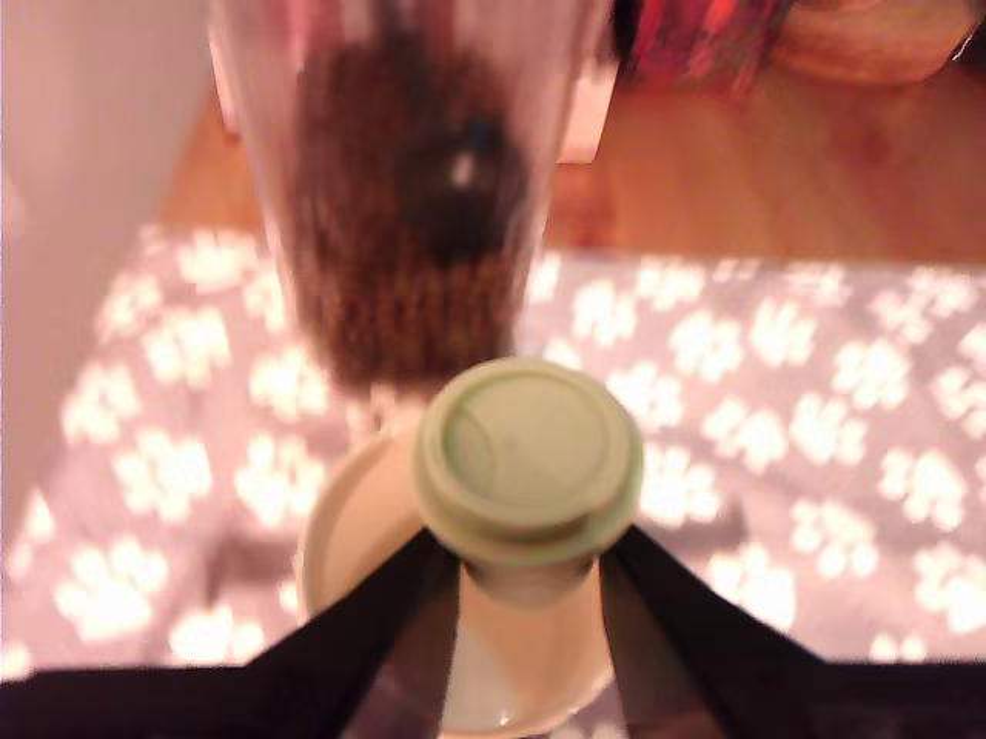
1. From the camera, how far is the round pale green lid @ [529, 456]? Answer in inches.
4 in
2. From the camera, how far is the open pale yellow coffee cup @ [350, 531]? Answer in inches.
7 in
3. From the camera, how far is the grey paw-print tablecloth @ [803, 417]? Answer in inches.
12 in
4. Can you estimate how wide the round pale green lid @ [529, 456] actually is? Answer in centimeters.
3 cm
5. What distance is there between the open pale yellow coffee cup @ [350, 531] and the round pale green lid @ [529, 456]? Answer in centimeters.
10 cm
